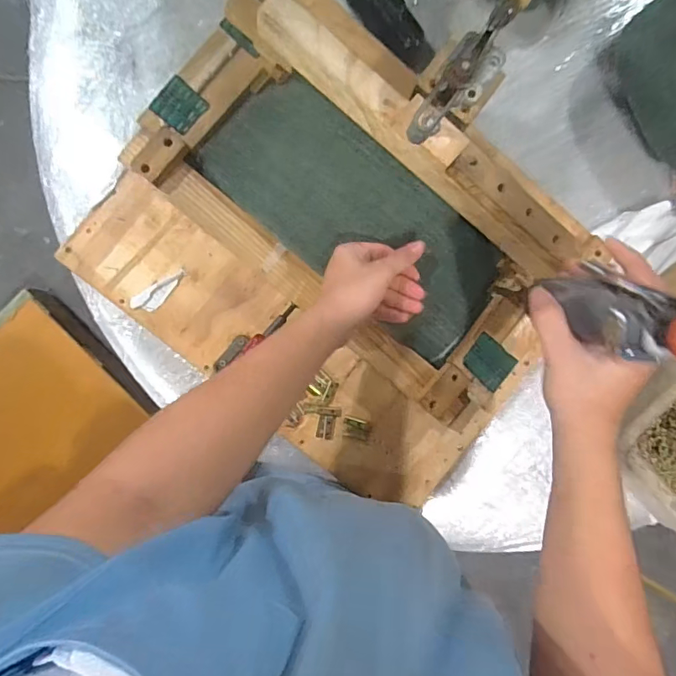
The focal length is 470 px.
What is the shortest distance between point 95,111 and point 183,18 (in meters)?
0.16

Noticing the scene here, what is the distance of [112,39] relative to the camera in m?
0.58

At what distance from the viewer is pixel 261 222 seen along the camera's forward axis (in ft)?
1.76

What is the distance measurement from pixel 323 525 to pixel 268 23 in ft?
1.52

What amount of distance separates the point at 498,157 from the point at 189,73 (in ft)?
1.18

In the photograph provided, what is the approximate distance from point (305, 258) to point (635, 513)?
1.858 ft

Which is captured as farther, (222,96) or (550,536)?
(222,96)

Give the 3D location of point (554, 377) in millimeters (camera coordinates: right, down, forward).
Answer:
(171, 31, 375)

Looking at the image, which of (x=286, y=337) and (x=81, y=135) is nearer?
(x=286, y=337)

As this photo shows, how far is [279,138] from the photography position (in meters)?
0.53

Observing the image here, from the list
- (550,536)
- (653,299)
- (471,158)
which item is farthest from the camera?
(471,158)

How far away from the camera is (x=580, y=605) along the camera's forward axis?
0.34 meters

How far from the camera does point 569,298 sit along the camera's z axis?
0.37 meters

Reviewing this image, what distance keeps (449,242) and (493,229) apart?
54 mm

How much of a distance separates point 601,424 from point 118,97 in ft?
2.07

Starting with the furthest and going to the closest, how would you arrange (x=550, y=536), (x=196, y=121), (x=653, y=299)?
(x=196, y=121), (x=550, y=536), (x=653, y=299)

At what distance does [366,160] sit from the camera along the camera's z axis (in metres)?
0.53

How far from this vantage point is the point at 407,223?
53.6cm

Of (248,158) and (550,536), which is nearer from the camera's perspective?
(550,536)

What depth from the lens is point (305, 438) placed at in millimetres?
591

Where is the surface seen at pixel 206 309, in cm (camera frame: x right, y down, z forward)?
(-16.1, -3.5, 58.2)

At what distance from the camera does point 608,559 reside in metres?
0.35

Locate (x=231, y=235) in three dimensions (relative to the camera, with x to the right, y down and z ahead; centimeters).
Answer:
(-12.1, -11.7, 54.0)
